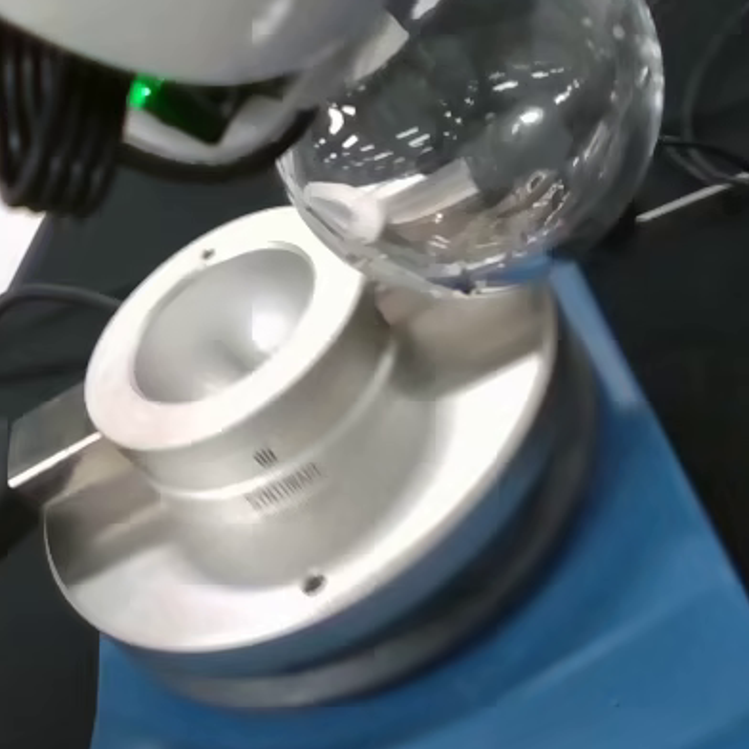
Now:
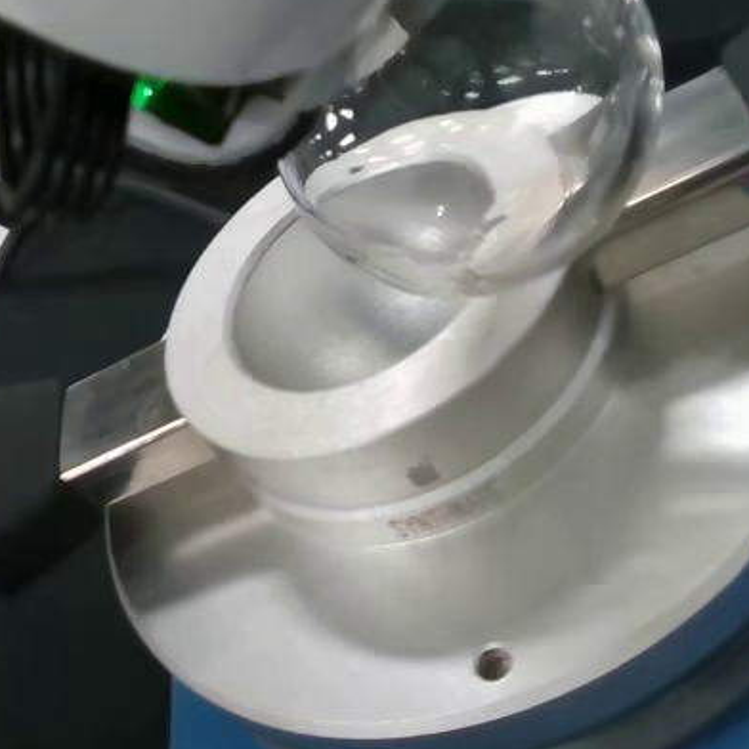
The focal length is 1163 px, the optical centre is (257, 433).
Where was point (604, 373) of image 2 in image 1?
[392, 385]
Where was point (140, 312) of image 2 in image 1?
hidden
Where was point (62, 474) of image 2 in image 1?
[9, 481]
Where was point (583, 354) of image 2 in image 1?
[375, 367]
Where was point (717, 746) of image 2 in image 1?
[482, 644]
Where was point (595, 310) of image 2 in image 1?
[382, 337]
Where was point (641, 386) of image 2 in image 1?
[417, 396]
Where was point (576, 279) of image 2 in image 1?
[364, 317]
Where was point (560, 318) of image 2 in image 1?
[354, 342]
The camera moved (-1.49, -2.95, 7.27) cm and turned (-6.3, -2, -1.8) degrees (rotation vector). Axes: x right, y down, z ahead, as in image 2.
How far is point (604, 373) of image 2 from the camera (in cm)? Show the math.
Same point in image 1: (392, 385)
Lens distortion: small
Corrected for the turn = (392, 385) rotated by (6.3, 2, 1.8) degrees = (438, 260)
Parallax in x = 438 - 604 = -166 px
Pixels from centre = 438 - 257 = 181 px
Depth = (focal length * move right - pixels from centre * move ahead) / parallax = (1163 * (-1.49) - 181 * 7.27) / (-166) = (-1732.87 - 1315.87) / (-166) = -3048.74 / (-166) = 18.4 cm
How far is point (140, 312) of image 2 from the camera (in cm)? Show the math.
Same point in image 1: hidden, so can't triangulate
Depth by eye: about 44.8 cm
